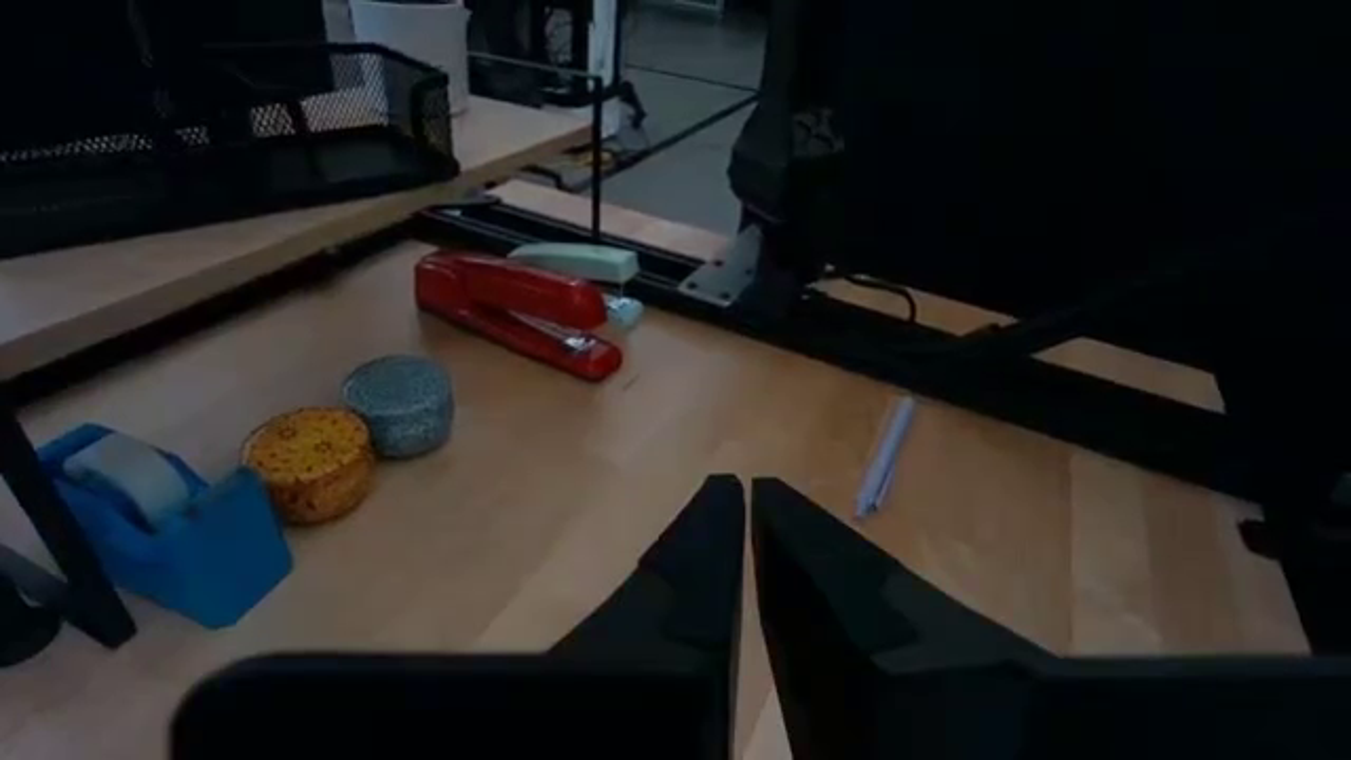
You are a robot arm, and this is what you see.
For the red stapler, the width is 6.4 centimeters.
Checking the blue patterned round tin against the red stapler, the one with less depth is the blue patterned round tin.
